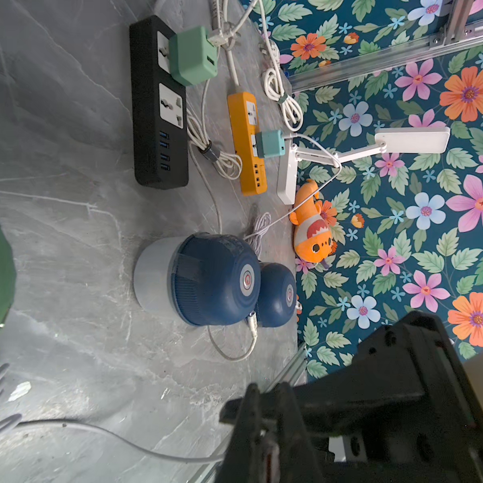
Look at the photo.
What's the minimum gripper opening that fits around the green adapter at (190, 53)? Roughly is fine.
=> 5 cm
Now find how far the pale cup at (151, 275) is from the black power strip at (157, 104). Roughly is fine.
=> 16 cm
